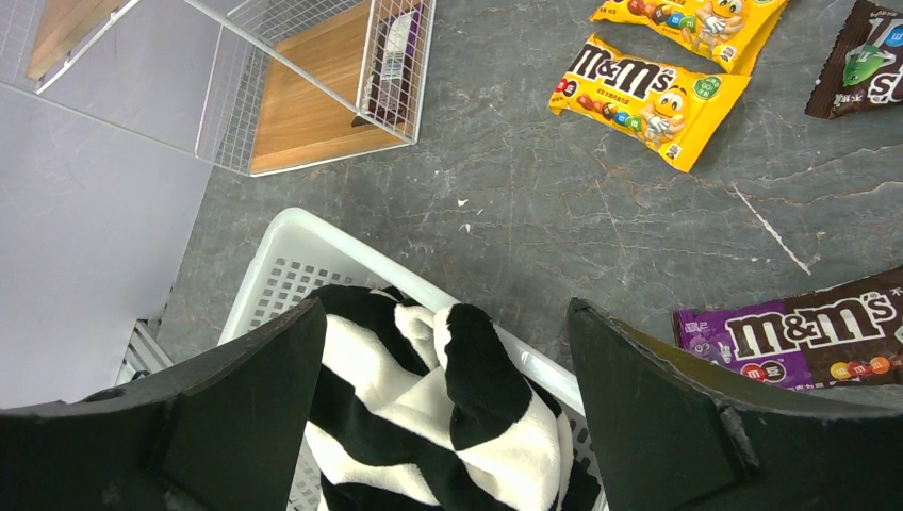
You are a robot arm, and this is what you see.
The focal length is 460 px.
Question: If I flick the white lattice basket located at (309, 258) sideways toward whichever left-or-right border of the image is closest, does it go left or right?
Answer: left

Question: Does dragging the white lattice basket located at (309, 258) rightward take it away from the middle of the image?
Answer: no

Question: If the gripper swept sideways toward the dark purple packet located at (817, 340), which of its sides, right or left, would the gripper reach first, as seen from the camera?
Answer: left

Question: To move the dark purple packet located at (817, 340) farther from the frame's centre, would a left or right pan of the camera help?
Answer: left

